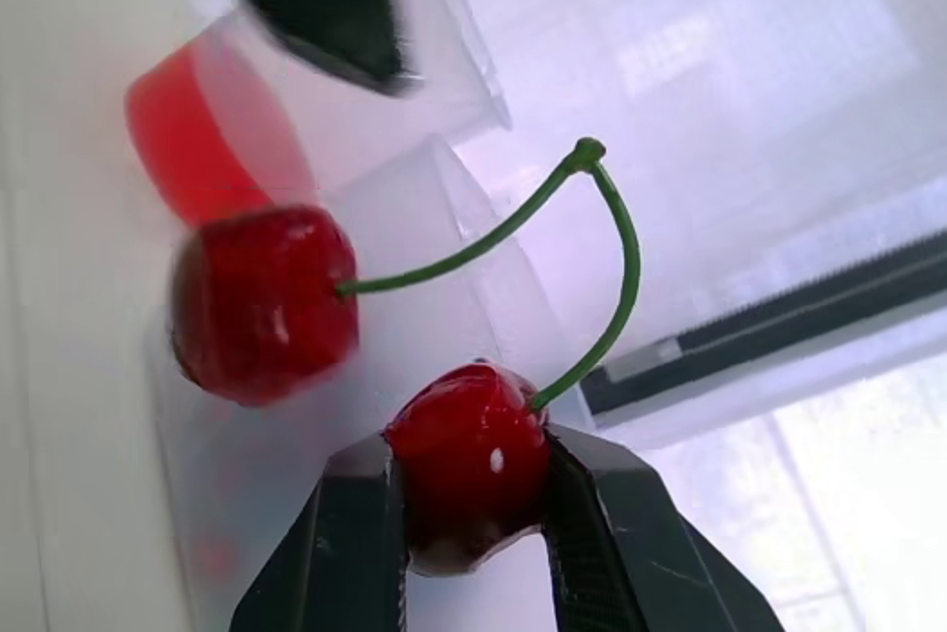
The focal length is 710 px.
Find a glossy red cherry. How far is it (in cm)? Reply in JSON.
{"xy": [262, 320], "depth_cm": 9.7}
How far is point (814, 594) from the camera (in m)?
0.727
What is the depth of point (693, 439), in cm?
76.9
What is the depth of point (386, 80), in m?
0.116
